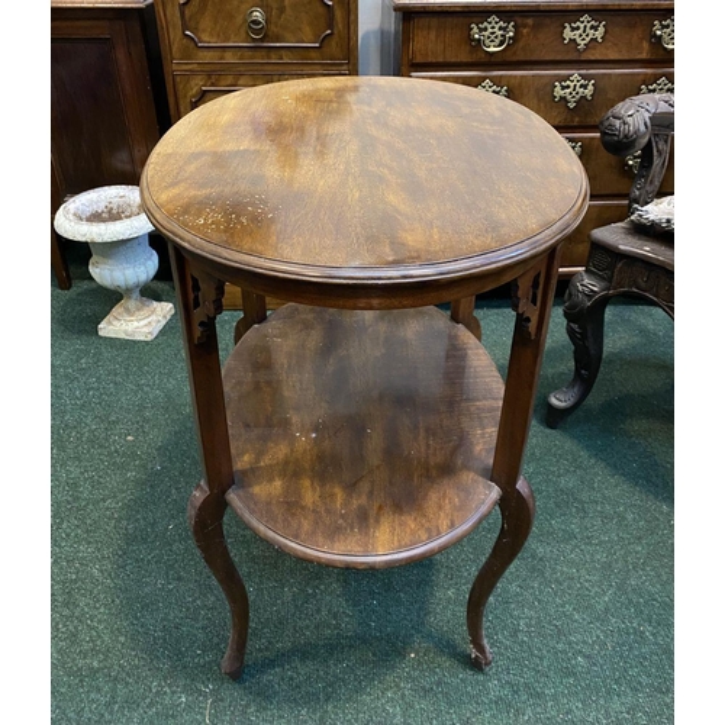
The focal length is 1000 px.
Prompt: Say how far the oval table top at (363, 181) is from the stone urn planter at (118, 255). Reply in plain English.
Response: The actual distance between the oval table top at (363, 181) and the stone urn planter at (118, 255) is close to 1.11 metres.

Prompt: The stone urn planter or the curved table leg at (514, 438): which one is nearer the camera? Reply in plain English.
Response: The nearer to the camera, of the stone urn planter and the curved table leg at (514, 438), is the curved table leg.

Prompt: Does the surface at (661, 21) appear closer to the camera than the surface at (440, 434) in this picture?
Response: nope

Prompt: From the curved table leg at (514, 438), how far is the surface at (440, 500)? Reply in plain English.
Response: Measured point to point, the curved table leg at (514, 438) and the surface at (440, 500) are 0.14 metres apart.

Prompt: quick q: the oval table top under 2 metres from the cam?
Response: yep

